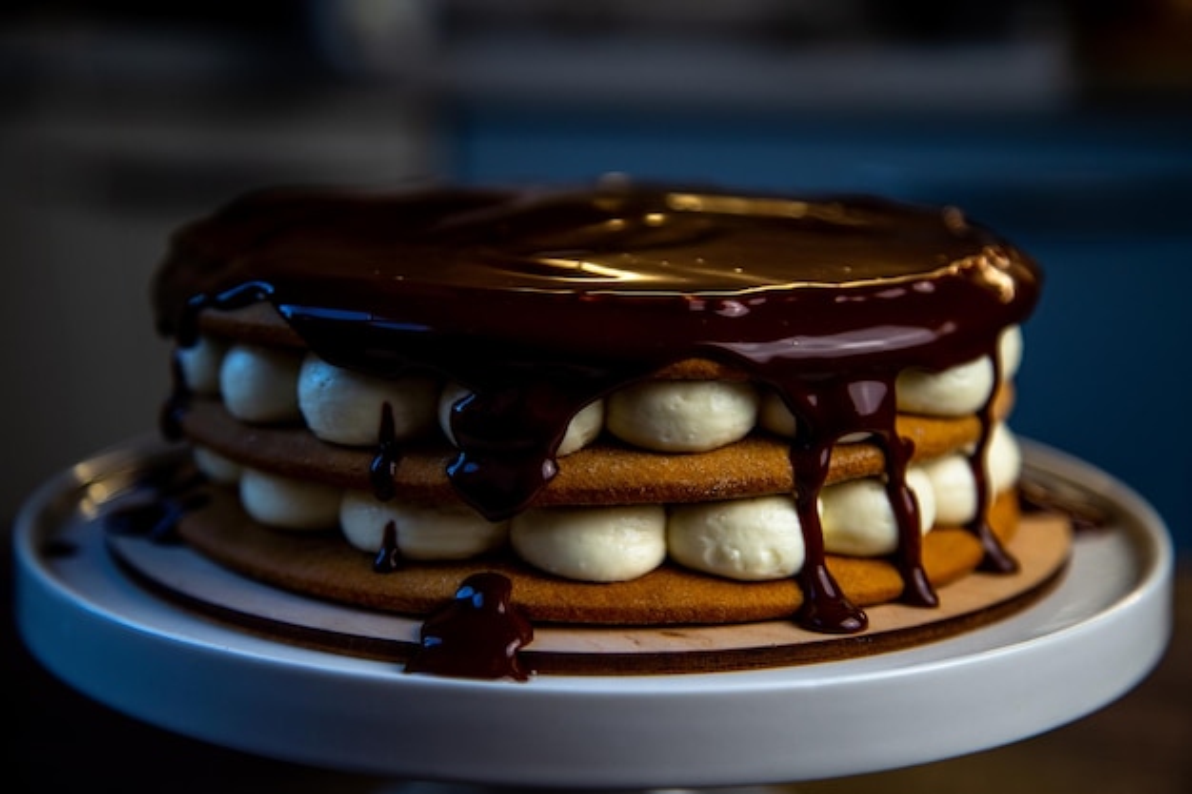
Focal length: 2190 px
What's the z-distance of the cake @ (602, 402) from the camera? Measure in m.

0.511 meters.

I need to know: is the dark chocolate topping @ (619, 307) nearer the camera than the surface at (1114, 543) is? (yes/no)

Yes.

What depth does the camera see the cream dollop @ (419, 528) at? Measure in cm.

51.8 centimeters.

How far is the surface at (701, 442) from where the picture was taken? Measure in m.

0.507 meters.

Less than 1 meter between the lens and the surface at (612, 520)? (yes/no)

Yes.

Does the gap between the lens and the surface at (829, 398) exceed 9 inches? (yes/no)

Yes.

